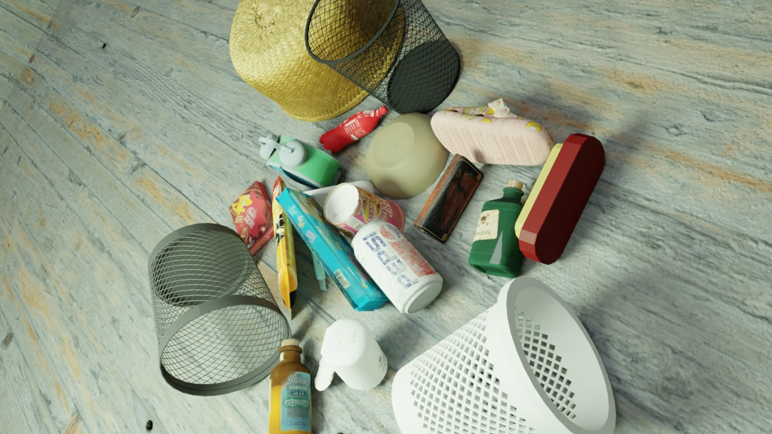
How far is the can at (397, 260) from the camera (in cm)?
93.1
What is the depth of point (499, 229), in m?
0.832
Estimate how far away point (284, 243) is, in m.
1.070
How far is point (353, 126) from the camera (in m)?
1.109
